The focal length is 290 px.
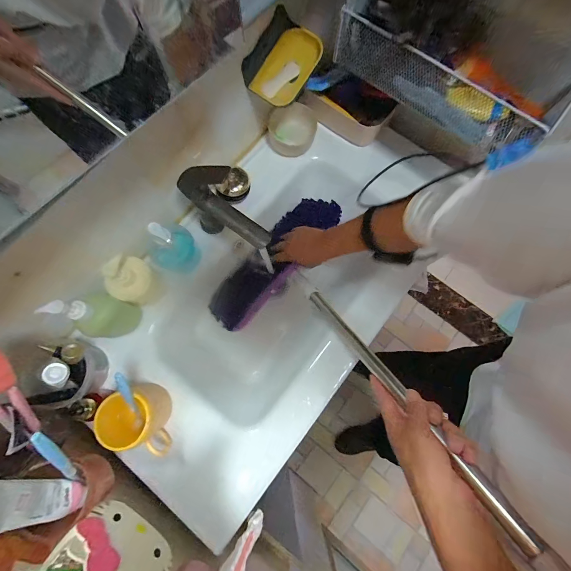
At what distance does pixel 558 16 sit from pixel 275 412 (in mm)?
746

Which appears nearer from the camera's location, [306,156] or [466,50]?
[466,50]

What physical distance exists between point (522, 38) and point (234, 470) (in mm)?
832

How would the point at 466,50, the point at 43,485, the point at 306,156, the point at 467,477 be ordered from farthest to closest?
the point at 306,156 → the point at 466,50 → the point at 43,485 → the point at 467,477

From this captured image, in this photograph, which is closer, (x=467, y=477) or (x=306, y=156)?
(x=467, y=477)

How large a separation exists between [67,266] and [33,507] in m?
0.352

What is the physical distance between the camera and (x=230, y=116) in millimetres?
556

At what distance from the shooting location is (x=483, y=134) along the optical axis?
0.489 meters

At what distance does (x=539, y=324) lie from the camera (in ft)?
0.888

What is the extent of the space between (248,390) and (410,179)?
57.9cm

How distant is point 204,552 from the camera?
1.530 feet

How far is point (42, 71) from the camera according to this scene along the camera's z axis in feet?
1.683

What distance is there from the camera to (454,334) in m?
1.374

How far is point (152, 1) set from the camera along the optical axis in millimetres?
465

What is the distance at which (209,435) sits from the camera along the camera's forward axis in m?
0.529

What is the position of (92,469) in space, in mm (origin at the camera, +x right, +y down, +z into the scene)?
(-280, 267, 414)

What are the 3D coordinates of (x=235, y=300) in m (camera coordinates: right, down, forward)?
(-0.108, 0.033, 0.618)

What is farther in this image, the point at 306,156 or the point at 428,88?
the point at 306,156

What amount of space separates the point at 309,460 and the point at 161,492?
35.99 inches

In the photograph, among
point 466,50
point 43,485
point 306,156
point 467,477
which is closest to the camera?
point 467,477

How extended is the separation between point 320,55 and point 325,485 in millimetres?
1494

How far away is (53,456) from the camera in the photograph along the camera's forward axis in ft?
1.141

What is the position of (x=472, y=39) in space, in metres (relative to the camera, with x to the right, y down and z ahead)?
(0.292, -0.383, 0.444)
